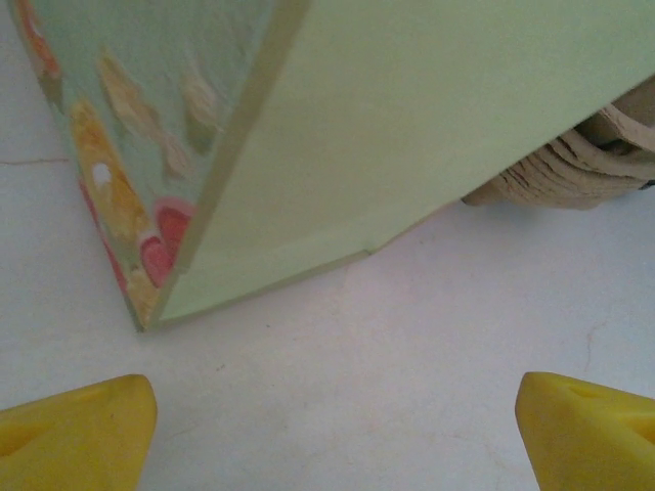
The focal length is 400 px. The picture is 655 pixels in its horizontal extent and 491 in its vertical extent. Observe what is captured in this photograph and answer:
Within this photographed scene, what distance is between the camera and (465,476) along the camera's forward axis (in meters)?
0.178

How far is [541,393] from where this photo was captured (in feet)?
0.274

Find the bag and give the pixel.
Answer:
(410, 133)

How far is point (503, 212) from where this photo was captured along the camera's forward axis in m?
0.253

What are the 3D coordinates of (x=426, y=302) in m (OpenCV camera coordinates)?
(0.050, 0.029, 0.204)

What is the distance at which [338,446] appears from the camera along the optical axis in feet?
0.528

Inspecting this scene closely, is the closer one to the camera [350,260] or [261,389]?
[261,389]

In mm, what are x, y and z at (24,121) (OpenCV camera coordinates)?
(-120, -49, 157)

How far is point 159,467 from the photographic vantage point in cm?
13.5

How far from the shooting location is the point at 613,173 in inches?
6.95

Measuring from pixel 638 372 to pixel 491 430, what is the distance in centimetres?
13.0

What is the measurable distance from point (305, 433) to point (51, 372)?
92 millimetres

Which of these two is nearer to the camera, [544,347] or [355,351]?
[355,351]

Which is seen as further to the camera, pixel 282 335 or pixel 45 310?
pixel 282 335

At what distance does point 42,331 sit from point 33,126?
8.2cm

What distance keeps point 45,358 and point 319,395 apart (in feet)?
0.326

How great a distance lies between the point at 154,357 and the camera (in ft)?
0.479

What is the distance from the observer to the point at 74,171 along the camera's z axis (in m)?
0.158
